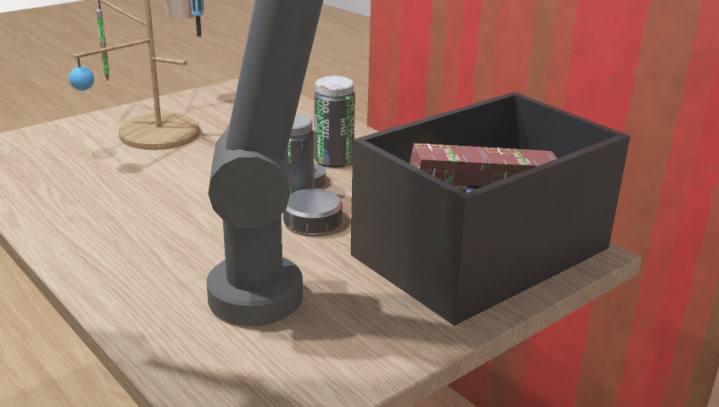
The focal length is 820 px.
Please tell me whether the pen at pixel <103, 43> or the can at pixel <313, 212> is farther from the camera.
The pen.

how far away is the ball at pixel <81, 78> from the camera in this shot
49.5 inches.

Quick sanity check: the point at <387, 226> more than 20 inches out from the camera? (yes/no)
Yes.

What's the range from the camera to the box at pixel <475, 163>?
40.2 inches.

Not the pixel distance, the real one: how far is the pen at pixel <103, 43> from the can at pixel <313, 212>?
20.9 inches.

